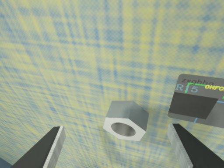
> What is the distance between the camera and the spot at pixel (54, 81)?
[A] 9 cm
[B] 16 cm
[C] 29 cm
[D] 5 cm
B
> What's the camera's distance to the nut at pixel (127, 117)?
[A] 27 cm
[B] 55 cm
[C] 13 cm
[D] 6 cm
C
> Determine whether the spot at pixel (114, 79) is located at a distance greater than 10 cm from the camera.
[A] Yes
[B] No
A
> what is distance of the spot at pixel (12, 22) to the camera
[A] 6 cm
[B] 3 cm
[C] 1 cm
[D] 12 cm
D
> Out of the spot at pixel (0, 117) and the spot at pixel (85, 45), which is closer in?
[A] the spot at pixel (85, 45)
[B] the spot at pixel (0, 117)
A
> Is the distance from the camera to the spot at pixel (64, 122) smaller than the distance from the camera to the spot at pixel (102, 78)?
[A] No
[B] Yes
A
